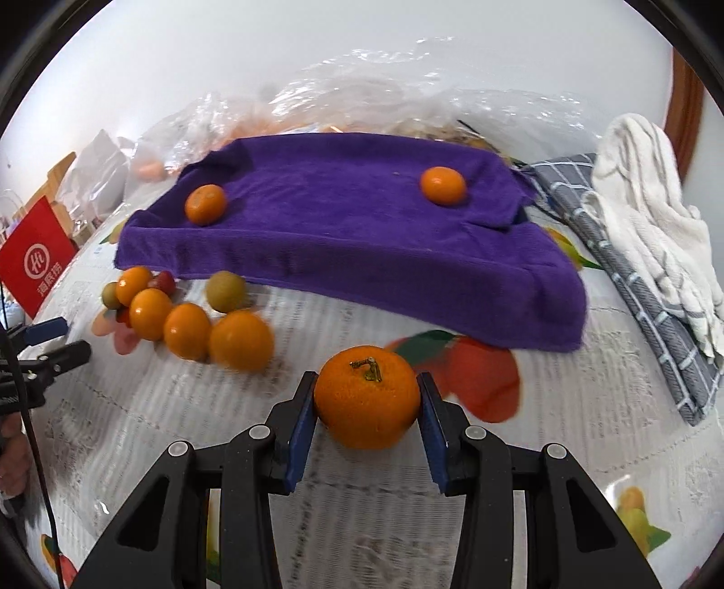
By my estimate, the surface at <366, 377> is 9.4 cm from the camera.
From the surface at <550, 409> to the surface at <366, 377> it is 10.7 cm.
In terms of distance to the camera, between the surface at <544, 418> and the surface at <450, 153> the larger belongs to the surface at <450, 153>.
The distance from the camera to the surface at <550, 409> comes out to 12.0 cm.
